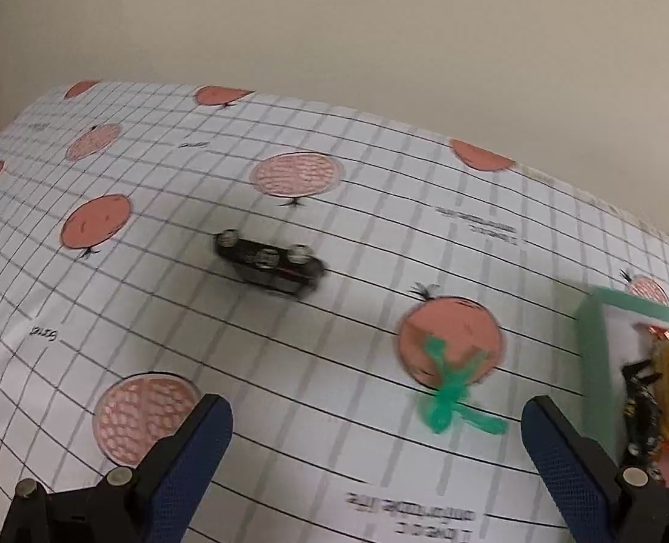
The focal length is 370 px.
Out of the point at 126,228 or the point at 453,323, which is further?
the point at 126,228

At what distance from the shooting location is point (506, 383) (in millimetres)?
197

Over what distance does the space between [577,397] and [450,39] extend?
0.340 metres

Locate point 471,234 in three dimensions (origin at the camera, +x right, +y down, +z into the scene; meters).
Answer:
(0.103, -0.029, 0.267)

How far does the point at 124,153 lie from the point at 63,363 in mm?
221

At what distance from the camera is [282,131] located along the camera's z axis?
33.7 cm

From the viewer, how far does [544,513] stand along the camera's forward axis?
0.488 feet

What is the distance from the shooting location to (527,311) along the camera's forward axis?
22.8 cm

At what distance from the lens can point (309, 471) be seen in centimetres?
16.8

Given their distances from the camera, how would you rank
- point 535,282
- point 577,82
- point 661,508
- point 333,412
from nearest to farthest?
point 661,508 < point 333,412 < point 535,282 < point 577,82

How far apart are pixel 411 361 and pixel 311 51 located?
343 mm

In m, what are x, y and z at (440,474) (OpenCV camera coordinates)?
(0.053, 0.105, 0.167)

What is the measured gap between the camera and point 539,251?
0.856ft

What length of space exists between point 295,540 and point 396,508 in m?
0.054

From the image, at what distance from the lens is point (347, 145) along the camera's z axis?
0.324 m

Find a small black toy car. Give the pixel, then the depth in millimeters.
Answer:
(270,265), 208 millimeters

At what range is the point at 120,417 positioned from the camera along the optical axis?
17.7 centimetres

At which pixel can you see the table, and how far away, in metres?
(316,516), 0.154 metres

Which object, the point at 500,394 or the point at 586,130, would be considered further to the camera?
the point at 586,130

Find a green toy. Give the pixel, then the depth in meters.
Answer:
(452, 395), 0.185 meters
